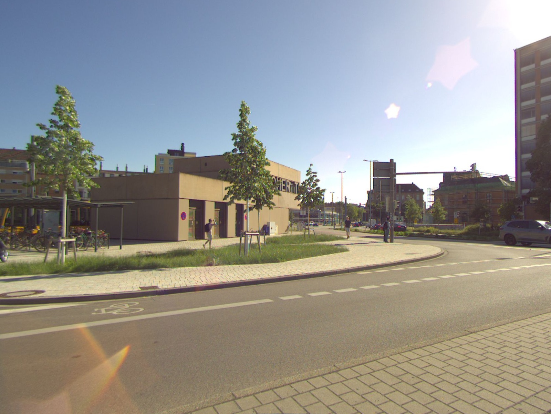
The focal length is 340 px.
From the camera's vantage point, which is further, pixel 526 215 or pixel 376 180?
pixel 526 215

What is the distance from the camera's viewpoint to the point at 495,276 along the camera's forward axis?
27.7ft

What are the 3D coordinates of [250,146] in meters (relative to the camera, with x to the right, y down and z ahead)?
(-1.00, -2.36, 13.88)

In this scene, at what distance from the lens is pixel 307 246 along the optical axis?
54.6 ft

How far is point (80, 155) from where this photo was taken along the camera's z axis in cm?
1166

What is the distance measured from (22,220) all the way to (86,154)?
609 inches

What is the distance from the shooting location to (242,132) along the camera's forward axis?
14.1m

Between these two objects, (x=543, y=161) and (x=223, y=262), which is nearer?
(x=223, y=262)

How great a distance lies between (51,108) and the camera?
452 inches

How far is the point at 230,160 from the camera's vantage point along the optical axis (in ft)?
47.9

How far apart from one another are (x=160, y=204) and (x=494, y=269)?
20.4 metres

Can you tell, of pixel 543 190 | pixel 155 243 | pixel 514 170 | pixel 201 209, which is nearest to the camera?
pixel 155 243

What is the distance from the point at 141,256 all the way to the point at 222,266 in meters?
4.45

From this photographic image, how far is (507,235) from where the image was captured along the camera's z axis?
77.7ft

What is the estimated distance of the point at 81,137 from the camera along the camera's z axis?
38.6ft

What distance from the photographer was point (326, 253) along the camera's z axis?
14506 mm

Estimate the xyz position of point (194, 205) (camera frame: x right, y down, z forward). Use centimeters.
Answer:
(-604, -11, 2564)

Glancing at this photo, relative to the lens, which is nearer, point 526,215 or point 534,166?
point 534,166

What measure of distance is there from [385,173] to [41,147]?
72.4ft

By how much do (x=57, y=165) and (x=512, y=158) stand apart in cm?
8513

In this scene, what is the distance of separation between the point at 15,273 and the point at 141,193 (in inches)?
612

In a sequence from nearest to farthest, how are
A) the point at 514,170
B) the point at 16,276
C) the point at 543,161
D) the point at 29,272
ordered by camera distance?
the point at 16,276 < the point at 29,272 < the point at 543,161 < the point at 514,170

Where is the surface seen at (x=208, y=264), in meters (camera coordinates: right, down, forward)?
(-2.19, 1.81, 11.20)
